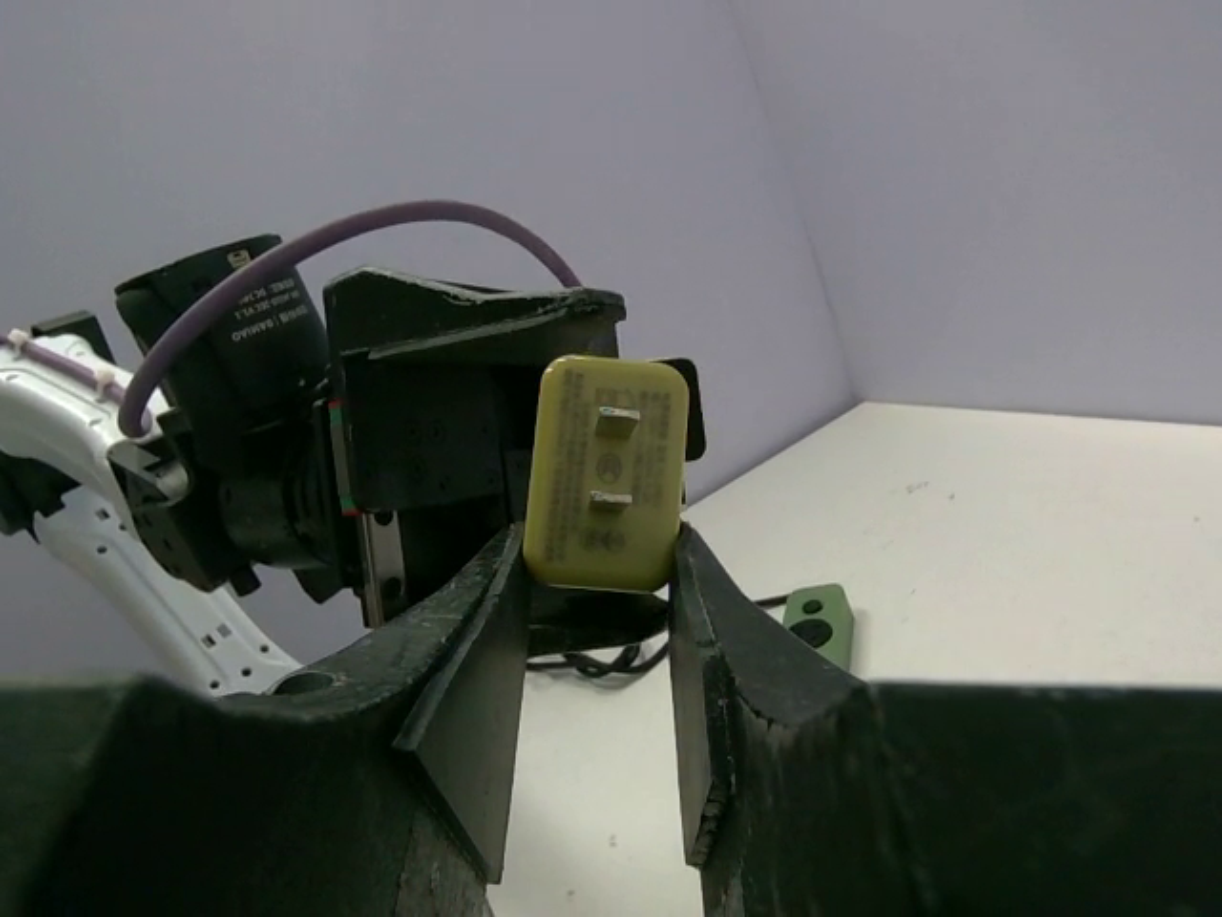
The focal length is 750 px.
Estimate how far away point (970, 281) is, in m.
0.791
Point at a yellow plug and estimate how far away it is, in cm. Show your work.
Position in the image: (604, 501)
Edge pixels: (531, 467), (683, 481)
Apparent size = sqrt((683 - 531)^2 + (481 - 467)^2) = 153 px
True size ≈ 2.6 cm
Depth = focal length * true size / apparent size = 750 * 2.6 / 153 = 12.7 cm
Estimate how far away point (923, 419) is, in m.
0.900
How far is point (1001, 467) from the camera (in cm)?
72.3
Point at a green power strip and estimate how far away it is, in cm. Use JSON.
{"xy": [816, 612], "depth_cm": 58.4}
